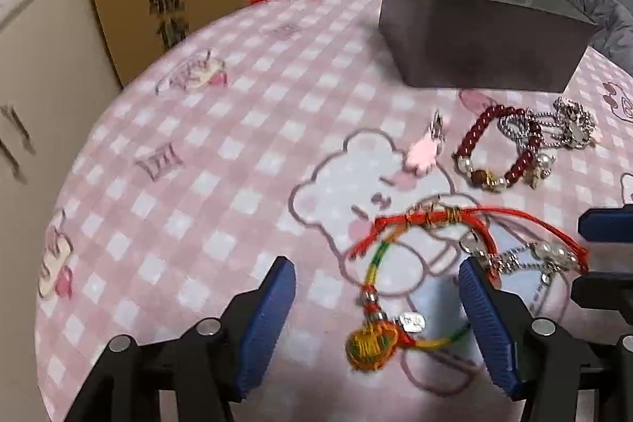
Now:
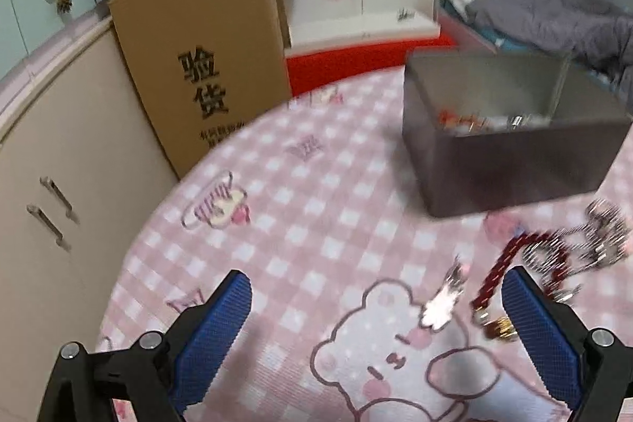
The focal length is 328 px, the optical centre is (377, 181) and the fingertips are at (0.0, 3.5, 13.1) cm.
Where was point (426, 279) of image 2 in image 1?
[407, 133]
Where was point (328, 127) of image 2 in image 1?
[306, 17]
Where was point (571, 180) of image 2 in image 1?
[537, 80]
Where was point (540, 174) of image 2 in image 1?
[509, 68]
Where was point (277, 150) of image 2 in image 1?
[256, 32]
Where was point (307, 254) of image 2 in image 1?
[285, 107]
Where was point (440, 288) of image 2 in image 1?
[422, 136]
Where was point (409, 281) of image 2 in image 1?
[390, 132]
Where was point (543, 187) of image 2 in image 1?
[512, 80]
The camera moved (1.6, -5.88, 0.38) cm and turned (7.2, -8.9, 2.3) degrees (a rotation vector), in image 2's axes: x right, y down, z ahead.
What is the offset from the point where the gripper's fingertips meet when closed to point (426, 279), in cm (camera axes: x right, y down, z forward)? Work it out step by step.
Match in image 1: (407, 133)
Lens distortion: small
With the camera's turn undone = (407, 133) rotated by (-7.2, 8.9, -2.3) degrees = (458, 172)
Parallax in y = 172 - 279 = -107 px
Pixels from centre = 172 - 181 = -9 px
Depth = (focal length * move down - pixels from centre * move ahead) / parallax = (328 * (-5.88) - (-9) * 0.38) / (-107) = (-1928.64 - (-3.42)) / (-107) = -1925.22 / (-107) = 18.0 cm
Right of the camera ~ 2.8 cm
Down from the camera ~ 5.6 cm
Offset = (right, down, depth) - fingertips = (2.8, 5.6, 18.0) - (0.0, 3.5, 13.1) = (2.8, 2.1, 4.9) cm
Would closing now pinch that exact spot? no
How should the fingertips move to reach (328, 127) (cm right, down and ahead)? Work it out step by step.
Match in image 1: (306, 17)
Lens distortion: too large to triangulate
Estimated depth ~ 26.4 cm
Right of the camera = (x - centre x) * depth / focal length = (328 - 377) * 26.4 / 328 = -3.9 cm
Down from the camera = (y - centre y) * depth / focal length = (127 - 181) * 26.4 / 328 = -4.3 cm
Offset = (right, down, depth) - fingertips = (-3.9, -4.3, 26.4) - (0.0, 3.5, 13.1) = (-3.9, -7.8, 13.3) cm
Would closing now pinch that exact spot? no
